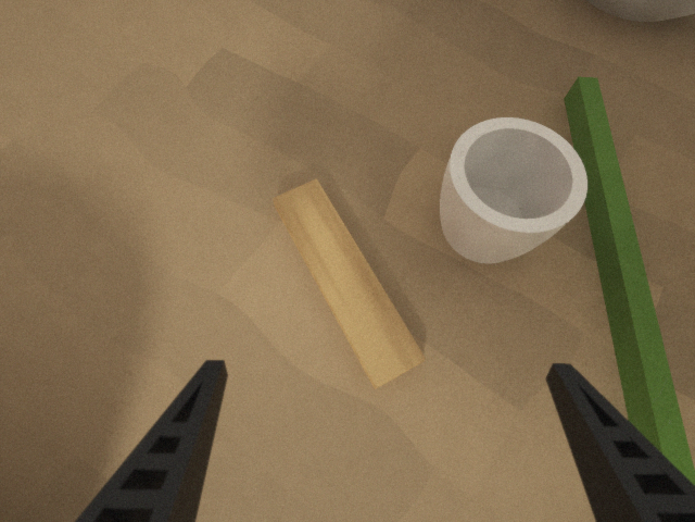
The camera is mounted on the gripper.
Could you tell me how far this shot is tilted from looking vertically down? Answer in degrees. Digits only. 23
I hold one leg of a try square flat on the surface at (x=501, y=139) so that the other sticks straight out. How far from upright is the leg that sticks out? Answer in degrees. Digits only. 89
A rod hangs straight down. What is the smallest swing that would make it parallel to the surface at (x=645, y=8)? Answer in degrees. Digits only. 38
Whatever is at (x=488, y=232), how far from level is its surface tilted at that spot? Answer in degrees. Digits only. 88
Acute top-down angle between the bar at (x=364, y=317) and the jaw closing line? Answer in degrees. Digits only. 61
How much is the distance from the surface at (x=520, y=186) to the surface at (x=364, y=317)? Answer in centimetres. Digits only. 8.2
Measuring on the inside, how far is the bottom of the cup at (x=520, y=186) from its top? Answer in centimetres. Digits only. 3.2
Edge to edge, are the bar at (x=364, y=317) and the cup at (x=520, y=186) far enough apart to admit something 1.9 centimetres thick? yes
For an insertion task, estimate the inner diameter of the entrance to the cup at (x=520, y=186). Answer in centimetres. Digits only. 3.6
